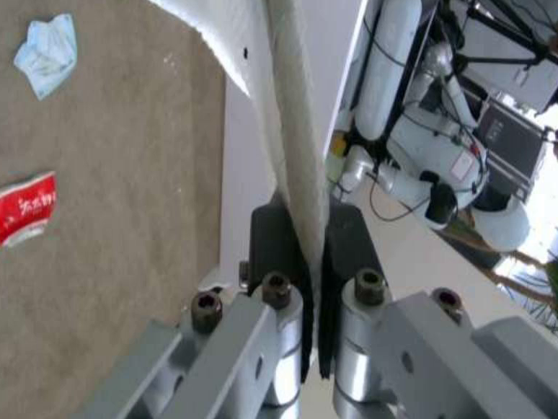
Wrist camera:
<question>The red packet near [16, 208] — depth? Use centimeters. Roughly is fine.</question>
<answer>75 centimeters</answer>
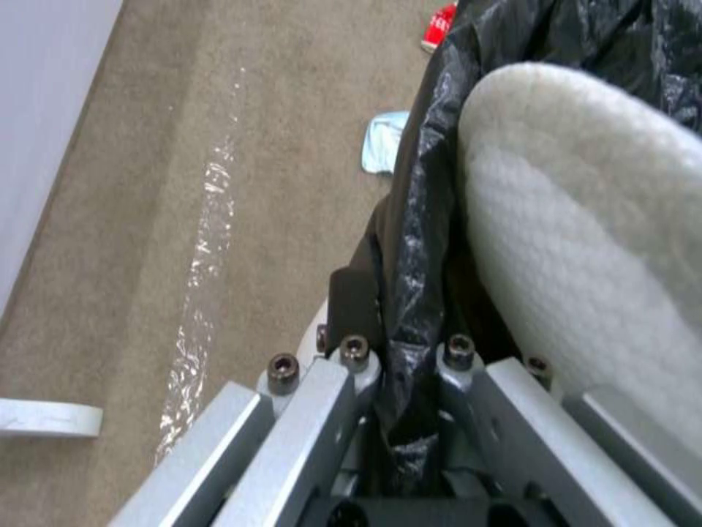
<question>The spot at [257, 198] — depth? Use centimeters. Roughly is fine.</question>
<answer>58 centimeters</answer>
